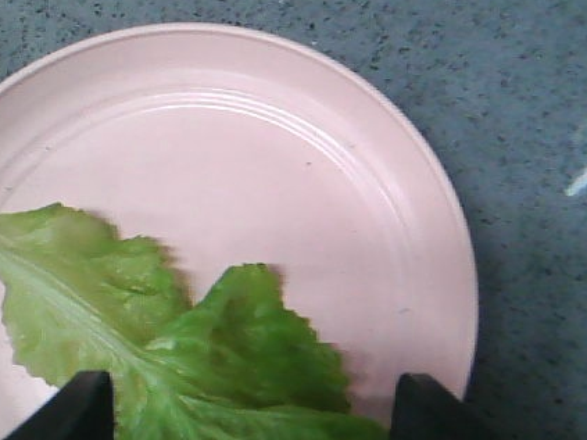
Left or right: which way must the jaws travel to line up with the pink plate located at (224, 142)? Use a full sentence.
In this image, the pink plate located at (224, 142) sits on the gripper's left.
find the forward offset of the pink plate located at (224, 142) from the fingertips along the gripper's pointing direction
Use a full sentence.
To be level with the pink plate located at (224, 142), the gripper must still advance 16.1 centimetres.
